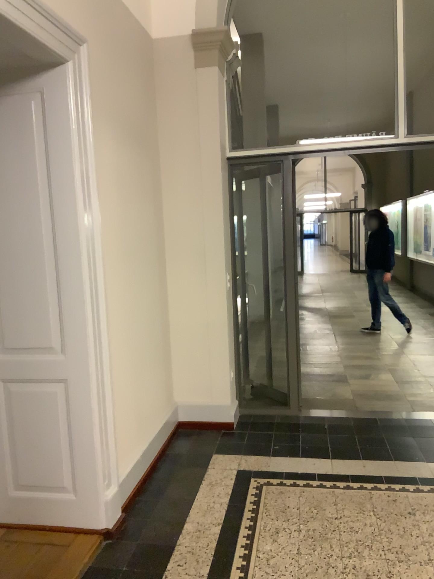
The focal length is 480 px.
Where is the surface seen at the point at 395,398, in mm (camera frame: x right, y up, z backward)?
(1568, -1003, -4223)

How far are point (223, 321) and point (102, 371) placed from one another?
147 centimetres

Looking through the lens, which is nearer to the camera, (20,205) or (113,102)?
(20,205)

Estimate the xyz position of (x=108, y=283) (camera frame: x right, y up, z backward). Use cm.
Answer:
(-60, 0, -268)

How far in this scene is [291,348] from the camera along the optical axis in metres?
4.04

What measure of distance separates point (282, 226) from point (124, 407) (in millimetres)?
1944

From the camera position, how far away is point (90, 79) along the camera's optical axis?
250cm

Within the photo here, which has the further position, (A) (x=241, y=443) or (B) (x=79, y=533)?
(A) (x=241, y=443)

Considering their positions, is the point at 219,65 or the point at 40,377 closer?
the point at 40,377

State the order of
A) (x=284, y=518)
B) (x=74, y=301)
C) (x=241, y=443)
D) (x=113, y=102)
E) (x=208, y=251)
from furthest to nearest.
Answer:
(x=208, y=251), (x=241, y=443), (x=113, y=102), (x=284, y=518), (x=74, y=301)

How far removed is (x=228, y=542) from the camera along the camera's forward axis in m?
2.41

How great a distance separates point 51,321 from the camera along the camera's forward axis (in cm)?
242

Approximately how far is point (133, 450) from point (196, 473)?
20.4 inches

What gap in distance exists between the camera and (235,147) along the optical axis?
13.2 ft

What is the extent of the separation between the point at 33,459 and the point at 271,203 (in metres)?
2.56

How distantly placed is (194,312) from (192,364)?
0.42m

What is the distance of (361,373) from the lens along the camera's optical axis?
4.87m

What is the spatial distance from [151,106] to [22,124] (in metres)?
1.55

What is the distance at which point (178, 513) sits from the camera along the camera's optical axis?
105 inches

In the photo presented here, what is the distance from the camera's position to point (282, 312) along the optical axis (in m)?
4.01

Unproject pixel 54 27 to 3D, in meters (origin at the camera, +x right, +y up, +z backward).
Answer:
(-0.70, 1.10, -2.08)

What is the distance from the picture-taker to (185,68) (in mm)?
3588

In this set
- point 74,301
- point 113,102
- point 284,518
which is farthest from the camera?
point 113,102
